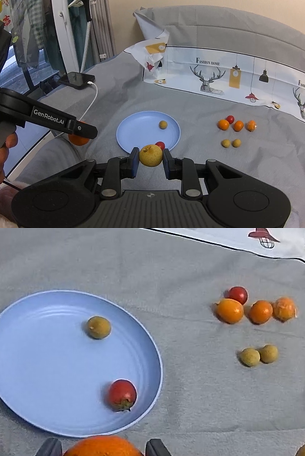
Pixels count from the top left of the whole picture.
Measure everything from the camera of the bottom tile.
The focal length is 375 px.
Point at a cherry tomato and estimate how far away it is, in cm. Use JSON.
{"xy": [121, 394], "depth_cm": 37.7}
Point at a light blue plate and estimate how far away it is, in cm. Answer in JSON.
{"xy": [36, 373], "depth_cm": 38.9}
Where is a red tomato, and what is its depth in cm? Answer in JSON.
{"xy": [238, 295], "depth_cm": 53.7}
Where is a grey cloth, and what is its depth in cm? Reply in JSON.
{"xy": [217, 402], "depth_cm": 42.7}
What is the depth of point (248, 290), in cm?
57.5
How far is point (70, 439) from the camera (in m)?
0.353
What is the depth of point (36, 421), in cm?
35.2
